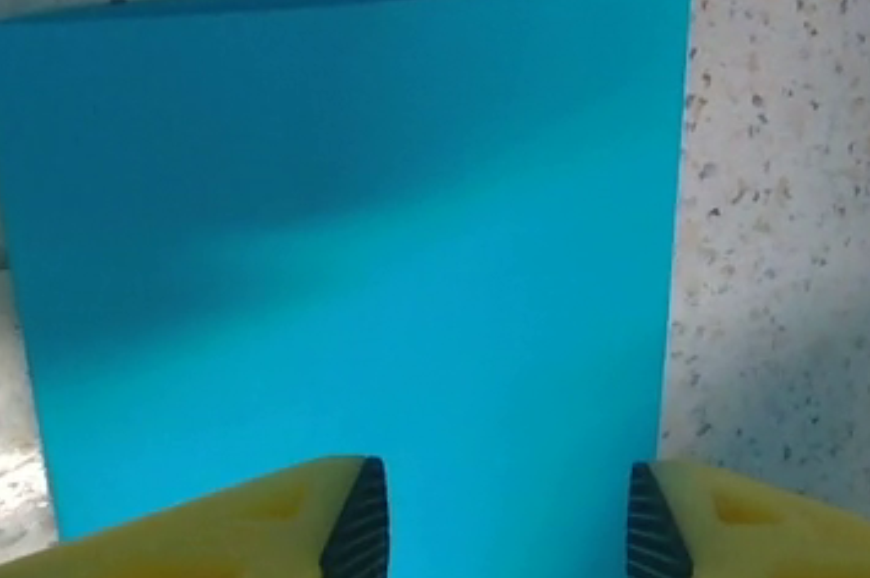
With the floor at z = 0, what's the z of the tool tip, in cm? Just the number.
4.6
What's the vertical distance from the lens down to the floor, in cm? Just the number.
11.4
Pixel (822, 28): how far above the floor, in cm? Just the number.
0.0
